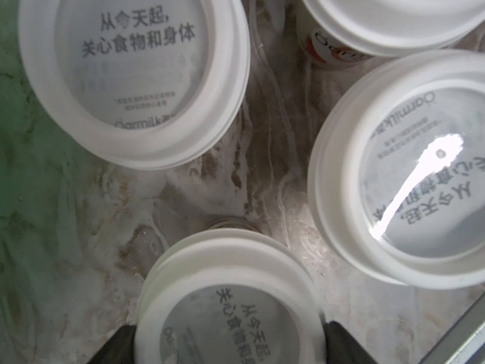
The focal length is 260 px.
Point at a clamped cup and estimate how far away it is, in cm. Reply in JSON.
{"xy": [228, 332], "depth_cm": 9.5}
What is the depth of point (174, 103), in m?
0.086
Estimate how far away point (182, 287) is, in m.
0.081
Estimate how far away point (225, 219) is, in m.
0.162
